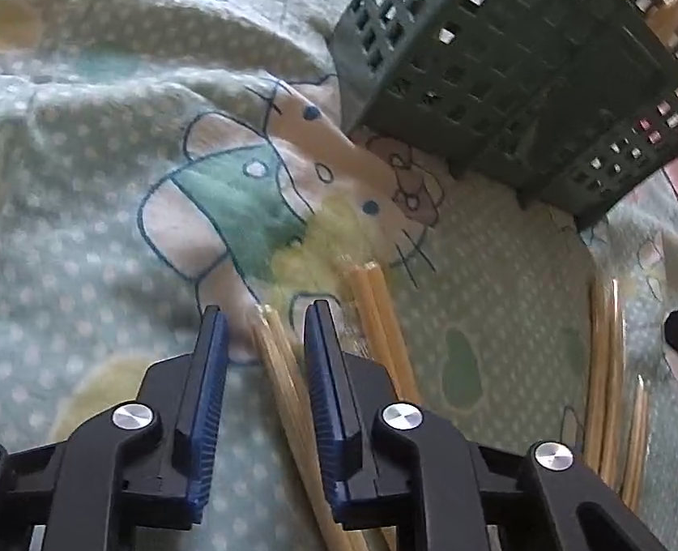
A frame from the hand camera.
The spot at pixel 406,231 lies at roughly 17.5 cm from the camera.
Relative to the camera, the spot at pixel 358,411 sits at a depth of 8.5 cm.
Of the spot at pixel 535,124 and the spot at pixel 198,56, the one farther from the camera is the spot at pixel 535,124.
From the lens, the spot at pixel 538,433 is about 17.2 cm away.
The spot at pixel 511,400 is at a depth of 17.0 cm.
